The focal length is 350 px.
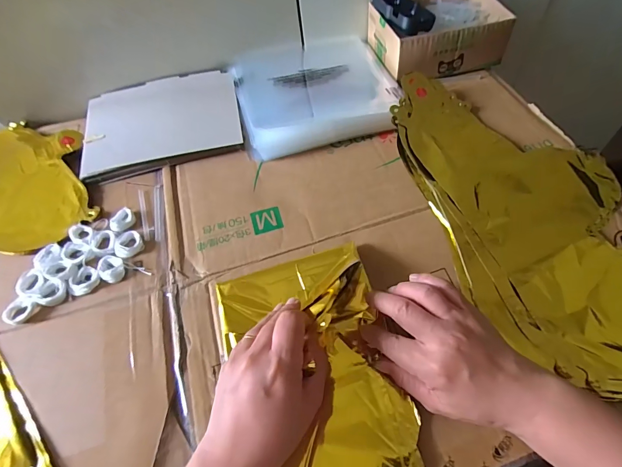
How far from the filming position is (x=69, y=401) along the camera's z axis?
331 mm

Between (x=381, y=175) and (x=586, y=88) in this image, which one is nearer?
(x=381, y=175)

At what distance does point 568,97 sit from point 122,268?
1.321m

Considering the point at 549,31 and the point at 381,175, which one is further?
the point at 549,31

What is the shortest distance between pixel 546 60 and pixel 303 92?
99.3 centimetres

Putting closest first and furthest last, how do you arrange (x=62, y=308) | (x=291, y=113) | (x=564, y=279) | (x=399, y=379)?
1. (x=399, y=379)
2. (x=564, y=279)
3. (x=62, y=308)
4. (x=291, y=113)

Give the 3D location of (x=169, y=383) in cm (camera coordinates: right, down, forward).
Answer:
(-12.6, 13.5, 32.8)

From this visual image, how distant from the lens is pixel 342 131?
1.576 ft

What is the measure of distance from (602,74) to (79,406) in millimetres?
1395

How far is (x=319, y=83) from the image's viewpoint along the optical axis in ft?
1.735

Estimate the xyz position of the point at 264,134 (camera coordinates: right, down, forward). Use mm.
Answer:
(-57, -126, 452)

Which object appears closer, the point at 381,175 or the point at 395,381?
the point at 395,381

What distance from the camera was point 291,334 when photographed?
0.851ft

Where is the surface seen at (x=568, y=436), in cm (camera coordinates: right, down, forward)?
(18.0, 14.2, 22.7)

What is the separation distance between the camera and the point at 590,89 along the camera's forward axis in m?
1.001

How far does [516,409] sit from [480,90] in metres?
0.449

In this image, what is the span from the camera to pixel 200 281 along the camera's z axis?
1.244ft

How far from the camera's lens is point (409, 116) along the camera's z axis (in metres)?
0.450

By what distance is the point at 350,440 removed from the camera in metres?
0.335

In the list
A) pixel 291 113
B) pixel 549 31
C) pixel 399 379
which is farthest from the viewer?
pixel 549 31

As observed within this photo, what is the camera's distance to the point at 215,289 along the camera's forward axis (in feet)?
1.215

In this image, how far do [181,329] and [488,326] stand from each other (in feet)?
0.928

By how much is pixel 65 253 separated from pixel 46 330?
0.085 metres
